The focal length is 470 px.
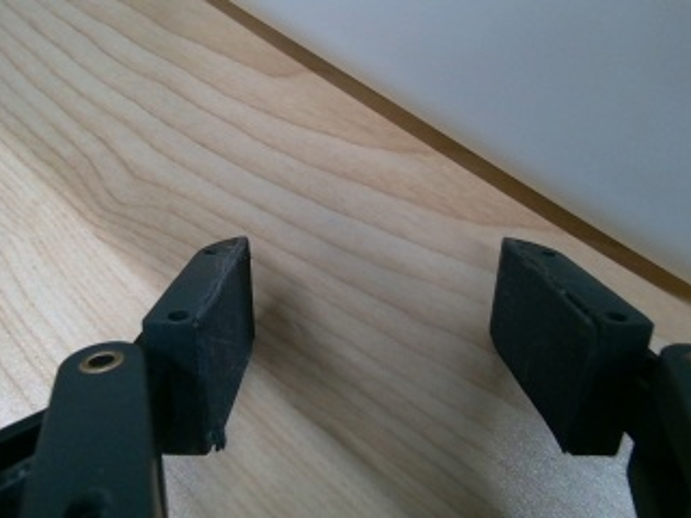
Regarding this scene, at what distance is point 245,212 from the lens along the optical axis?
12.3cm

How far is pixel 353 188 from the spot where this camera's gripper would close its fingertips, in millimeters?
30

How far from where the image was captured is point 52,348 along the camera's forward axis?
4.08 inches

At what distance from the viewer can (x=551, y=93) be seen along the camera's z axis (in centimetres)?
9.4

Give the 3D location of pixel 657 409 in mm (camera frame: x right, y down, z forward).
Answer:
(41, 20, 62)

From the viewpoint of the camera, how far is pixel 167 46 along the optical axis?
6.10 inches

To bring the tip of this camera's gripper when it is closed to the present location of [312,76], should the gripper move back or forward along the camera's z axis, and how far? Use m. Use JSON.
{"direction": "forward", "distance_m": 0.036}

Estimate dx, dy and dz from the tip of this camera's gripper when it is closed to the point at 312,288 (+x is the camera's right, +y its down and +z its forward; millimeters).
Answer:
(-15, 1, 0)

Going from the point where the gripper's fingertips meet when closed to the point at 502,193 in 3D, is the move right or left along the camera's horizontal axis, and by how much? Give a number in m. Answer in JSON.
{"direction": "right", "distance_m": 0.036}

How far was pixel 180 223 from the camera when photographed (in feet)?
0.40

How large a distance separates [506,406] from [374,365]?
0.03 meters

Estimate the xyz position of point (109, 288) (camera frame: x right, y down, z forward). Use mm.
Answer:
(-57, 7, 111)

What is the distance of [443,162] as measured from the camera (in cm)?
13.2

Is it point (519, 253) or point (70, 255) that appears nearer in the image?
point (519, 253)

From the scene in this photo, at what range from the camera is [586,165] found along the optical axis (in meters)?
0.10

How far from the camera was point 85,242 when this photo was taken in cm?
11.7

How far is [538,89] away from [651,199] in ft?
0.10

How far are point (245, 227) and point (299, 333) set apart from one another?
0.03 metres

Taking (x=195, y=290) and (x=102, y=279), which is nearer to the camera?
(x=195, y=290)

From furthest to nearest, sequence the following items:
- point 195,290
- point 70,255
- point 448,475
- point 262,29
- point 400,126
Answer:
point 262,29, point 400,126, point 70,255, point 448,475, point 195,290

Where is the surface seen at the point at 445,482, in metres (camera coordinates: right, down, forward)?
(0.020, 0.044, 0.093)

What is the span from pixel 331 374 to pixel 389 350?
0.55 inches

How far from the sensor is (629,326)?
64 mm

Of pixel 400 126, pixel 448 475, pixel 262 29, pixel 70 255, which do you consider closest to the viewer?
pixel 448 475

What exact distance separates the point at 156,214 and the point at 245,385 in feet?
0.17

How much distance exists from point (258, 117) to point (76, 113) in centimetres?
5.5

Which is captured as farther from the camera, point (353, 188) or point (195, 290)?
point (353, 188)
